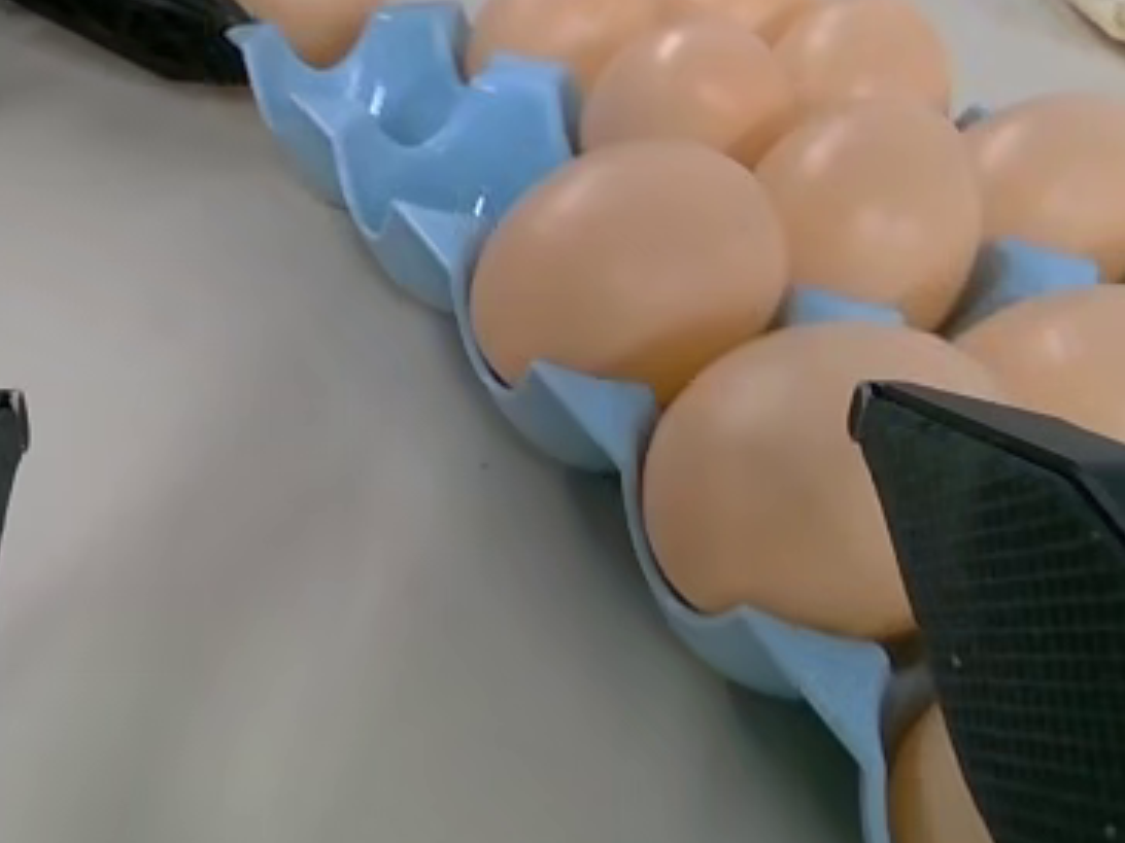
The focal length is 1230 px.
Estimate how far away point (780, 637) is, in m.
0.150
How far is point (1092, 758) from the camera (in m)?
0.073
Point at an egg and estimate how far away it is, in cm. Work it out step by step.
Pixel: (638, 264)
Edges: (484, 249), (782, 283)
Size in pixels = sqrt((782 - 484)^2 + (283 - 249)^2) = 300 px
True size: about 4.6 cm
Depth = focal length * true size / size in pixels = 1230 * 4.6 / 300 = 18.9 cm
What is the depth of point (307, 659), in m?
0.172
